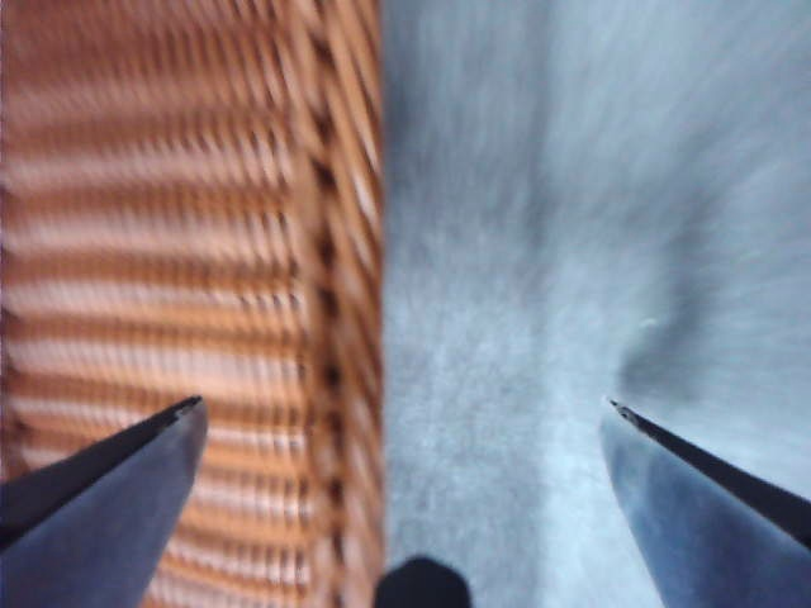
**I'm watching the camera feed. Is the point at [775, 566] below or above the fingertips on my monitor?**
Below.

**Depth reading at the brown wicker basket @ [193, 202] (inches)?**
6.5 inches.

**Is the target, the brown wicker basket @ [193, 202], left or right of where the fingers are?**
Left.

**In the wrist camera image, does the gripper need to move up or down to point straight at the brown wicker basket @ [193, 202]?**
Up.

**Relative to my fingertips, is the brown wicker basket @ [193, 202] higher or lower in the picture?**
Higher.

